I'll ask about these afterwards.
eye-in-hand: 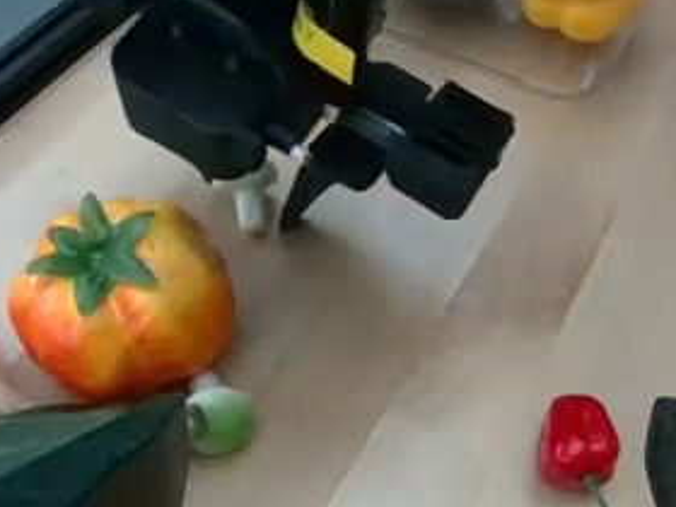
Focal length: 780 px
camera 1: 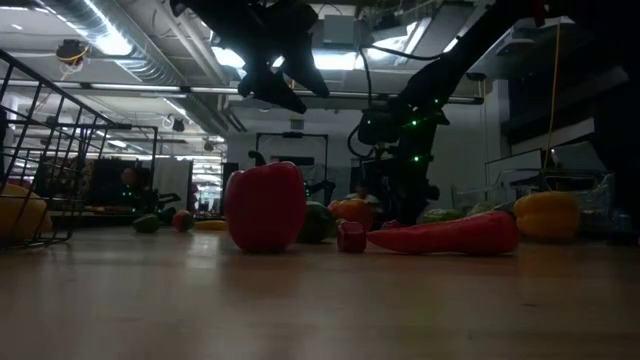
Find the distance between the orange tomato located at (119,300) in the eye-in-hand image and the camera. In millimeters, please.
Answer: 271 mm
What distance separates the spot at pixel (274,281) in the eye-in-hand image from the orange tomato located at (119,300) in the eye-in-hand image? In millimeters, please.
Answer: 92 mm
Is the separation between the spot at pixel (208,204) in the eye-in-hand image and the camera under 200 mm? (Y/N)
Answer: N
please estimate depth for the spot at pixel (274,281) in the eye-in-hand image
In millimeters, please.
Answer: 350 mm
